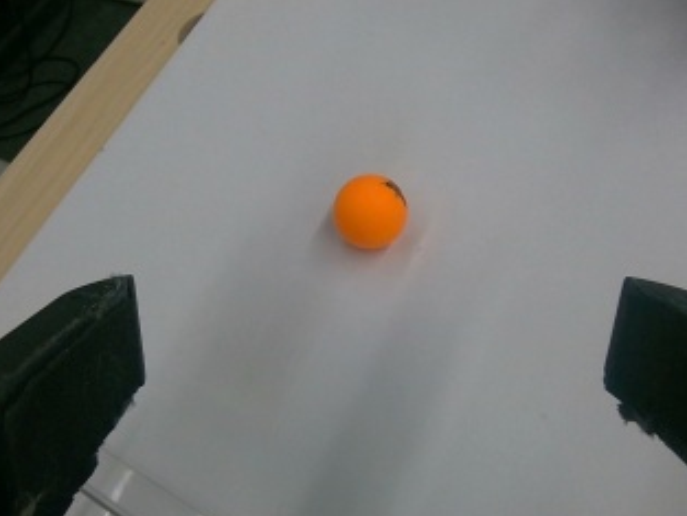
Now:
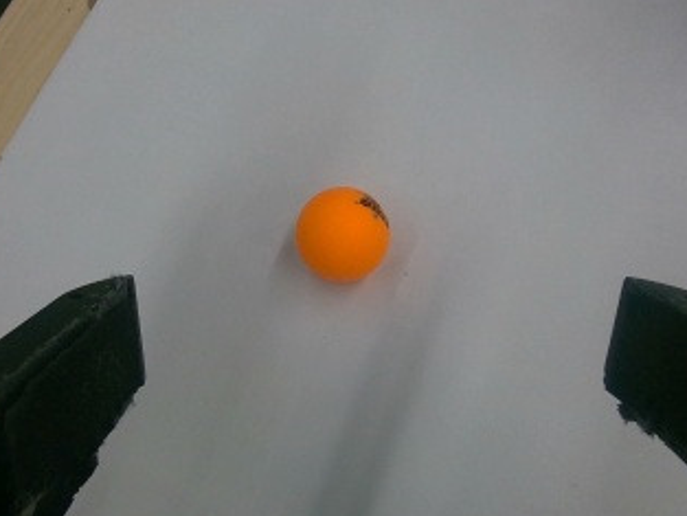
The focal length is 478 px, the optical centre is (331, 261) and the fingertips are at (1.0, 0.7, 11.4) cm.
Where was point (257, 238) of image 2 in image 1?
[301, 217]
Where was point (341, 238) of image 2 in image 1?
[368, 209]
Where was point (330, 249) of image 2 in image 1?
[359, 218]
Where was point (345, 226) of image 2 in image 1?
[372, 201]
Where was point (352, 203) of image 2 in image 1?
[378, 183]
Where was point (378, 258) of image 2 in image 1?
[397, 229]
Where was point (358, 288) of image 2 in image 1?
[379, 260]
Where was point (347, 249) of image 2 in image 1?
[373, 218]
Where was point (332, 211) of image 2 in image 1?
[363, 190]
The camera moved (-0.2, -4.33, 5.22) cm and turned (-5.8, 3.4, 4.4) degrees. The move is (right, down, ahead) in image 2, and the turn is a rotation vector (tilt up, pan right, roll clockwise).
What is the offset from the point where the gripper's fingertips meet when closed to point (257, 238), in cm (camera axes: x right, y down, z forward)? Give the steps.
In image 1: (301, 217)
Lens distortion: small
Corrected for the turn = (301, 217) rotated by (5.8, -3.4, -4.4) degrees = (266, 171)
Disparity in y = 171 - 238 = -67 px
Pixels from centre = 171 - 261 = -90 px
Depth = (focal length · move down - pixels from centre · move ahead) / disparity = (478 · (-4.33) - (-90) · 5.22) / (-67) = (-2069.74 - (-469.8)) / (-67) = -1599.94 / (-67) = 23.9 cm
Right of the camera = (x - centre x) · depth / focal length = (257 - 331) · 23.9 / 478 = -3.7 cm
Down from the camera = (y - centre y) · depth / focal length = (238 - 261) · 23.9 / 478 = -1.1 cm
Offset = (right, down, depth) - fingertips = (-3.7, -1.1, 23.9) - (1.0, 0.7, 11.4) = (-4.7, -1.8, 12.5) cm
Would closing now pinch that exact spot? no
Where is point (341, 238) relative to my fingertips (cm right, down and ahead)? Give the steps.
In image 1: (368, 209)
Lens distortion: small
Corrected for the turn = (368, 209) rotated by (5.8, -3.4, -4.4) degrees = (334, 158)
Disparity in y = 158 - 238 = -80 px
Pixels from centre = 158 - 261 = -103 px
Depth = (focal length · move down - pixels from centre · move ahead) / disparity = (478 · (-4.33) - (-103) · 5.22) / (-80) = (-2069.74 - (-537.66)) / (-80) = -1532.08 / (-80) = 19.2 cm
Right of the camera = (x - centre x) · depth / focal length = (341 - 331) · 19.2 / 478 = 0.4 cm
Down from the camera = (y - centre y) · depth / focal length = (238 - 261) · 19.2 / 478 = -0.9 cm
Offset = (right, down, depth) - fingertips = (0.4, -0.9, 19.2) - (1.0, 0.7, 11.4) = (-0.6, -1.6, 7.8) cm
Would closing now pinch that exact spot? no
